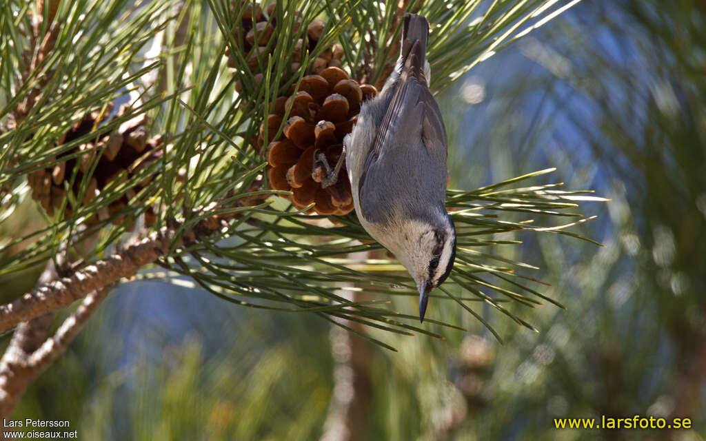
depth of pixel x=329, y=139
In inches, please. A rough figure will do. Return JSON. -> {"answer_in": 14}
Need depth of the bird from the camera. In inches, please. A rough figure will do. Return JSON. -> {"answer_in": 17}
So how much further back is pixel x=692, y=377 than the brown pine cone at pixel x=314, y=138, then in inches? A rough figure will do. Return JSON. -> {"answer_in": 6}
I want to know how far pixel x=647, y=40 is from the camera. In inches, please. A rough figure will do. Return JSON. -> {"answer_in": 22}
Determine whether pixel x=524, y=199 is positioned at a distance of less than 10 in from the camera. Return JSON. -> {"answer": false}
Based on this photo, what's the distance between the bird at pixel x=403, y=168 and the brown pine cone at pixel x=314, y=138 in inches? A rough figure will do. Return JSON. -> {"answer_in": 3}
how far between pixel x=692, y=377 and pixel x=524, y=199
In inches, please. A rough figure will do. Return JSON. -> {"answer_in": 8}
